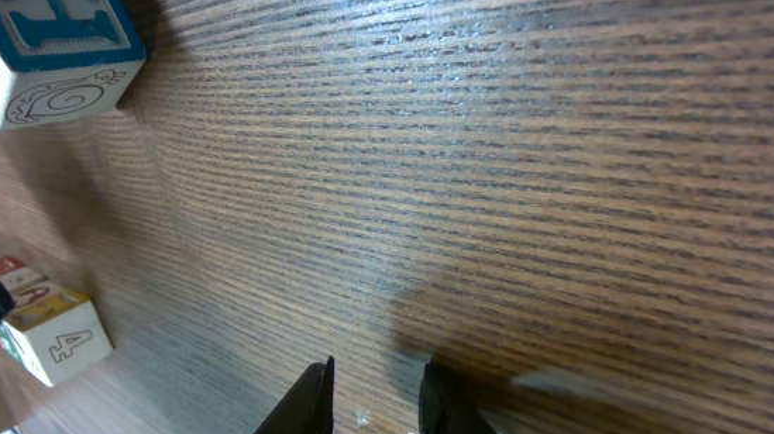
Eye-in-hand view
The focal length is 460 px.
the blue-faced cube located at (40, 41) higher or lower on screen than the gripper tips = higher
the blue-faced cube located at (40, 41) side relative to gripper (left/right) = left
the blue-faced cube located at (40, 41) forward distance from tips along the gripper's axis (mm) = 29
